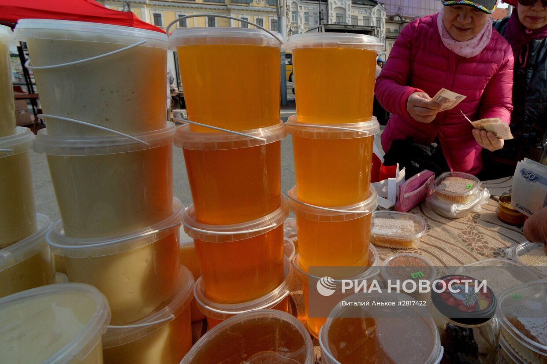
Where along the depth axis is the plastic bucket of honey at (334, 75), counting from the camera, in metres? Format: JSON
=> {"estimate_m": 0.400}
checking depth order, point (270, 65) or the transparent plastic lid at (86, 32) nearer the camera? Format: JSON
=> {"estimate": "transparent plastic lid at (86, 32)"}
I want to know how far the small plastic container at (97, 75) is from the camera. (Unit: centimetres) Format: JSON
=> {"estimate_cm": 33.2}
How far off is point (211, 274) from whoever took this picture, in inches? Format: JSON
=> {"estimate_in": 15.8}
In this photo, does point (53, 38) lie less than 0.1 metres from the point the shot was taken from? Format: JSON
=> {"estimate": false}
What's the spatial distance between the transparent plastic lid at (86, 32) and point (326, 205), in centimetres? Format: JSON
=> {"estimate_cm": 30.6}
